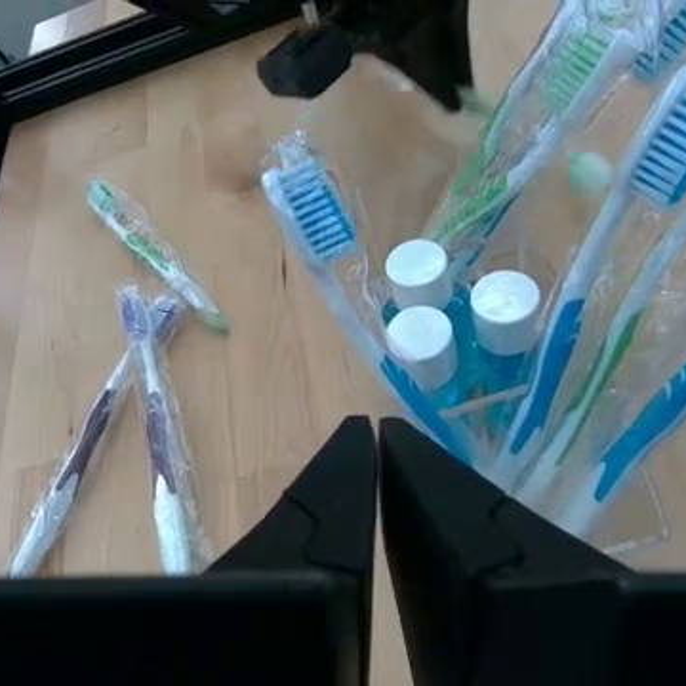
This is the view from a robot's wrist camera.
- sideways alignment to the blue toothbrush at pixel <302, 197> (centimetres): 1.6 left
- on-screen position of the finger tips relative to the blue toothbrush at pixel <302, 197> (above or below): below
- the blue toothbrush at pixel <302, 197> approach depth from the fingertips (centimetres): 6.9
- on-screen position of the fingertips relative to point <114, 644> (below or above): above
